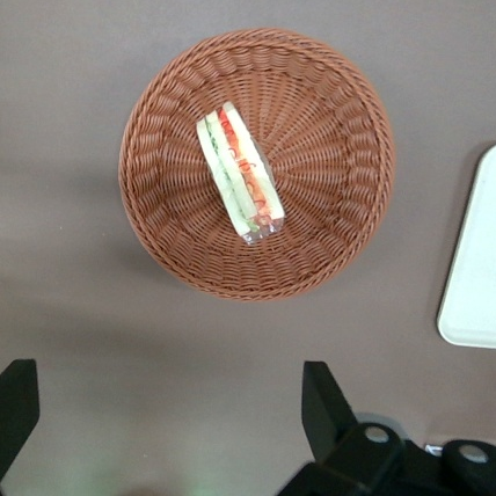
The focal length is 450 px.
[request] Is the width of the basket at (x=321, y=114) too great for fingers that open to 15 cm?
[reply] Yep.
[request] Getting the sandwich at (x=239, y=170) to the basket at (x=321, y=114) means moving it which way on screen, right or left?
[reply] Right.
